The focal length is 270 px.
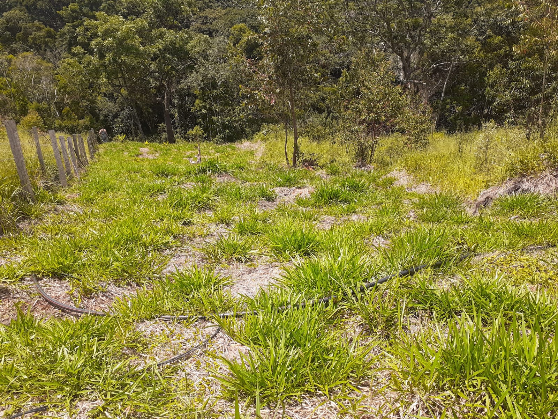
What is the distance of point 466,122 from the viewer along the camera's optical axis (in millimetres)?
26000

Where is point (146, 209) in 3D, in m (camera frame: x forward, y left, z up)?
(4.71, 2.35, 0.00)

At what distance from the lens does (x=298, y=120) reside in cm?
2194

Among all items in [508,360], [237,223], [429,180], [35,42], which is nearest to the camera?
[508,360]

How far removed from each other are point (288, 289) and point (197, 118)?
31548 millimetres

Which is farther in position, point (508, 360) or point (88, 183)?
point (88, 183)

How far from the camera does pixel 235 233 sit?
12.8 ft

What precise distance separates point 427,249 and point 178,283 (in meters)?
2.62

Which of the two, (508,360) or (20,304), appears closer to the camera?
(508,360)

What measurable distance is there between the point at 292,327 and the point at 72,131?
114 feet

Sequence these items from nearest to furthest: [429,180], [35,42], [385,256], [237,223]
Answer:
[385,256], [237,223], [429,180], [35,42]

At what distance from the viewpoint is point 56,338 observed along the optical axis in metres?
1.93

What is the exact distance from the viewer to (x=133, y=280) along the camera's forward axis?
3012 millimetres

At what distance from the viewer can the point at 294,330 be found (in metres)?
1.91

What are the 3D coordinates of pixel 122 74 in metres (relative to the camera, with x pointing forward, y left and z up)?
(21.22, 12.49, 10.76)

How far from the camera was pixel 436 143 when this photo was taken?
12.1 meters

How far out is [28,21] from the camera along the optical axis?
47812mm

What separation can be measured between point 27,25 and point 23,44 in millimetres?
4558

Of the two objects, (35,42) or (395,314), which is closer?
(395,314)

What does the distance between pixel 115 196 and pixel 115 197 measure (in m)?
0.22

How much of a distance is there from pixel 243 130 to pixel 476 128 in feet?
65.7

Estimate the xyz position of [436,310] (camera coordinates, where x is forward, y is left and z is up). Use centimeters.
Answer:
(214, -127, -81)

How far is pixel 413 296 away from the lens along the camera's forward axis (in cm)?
230
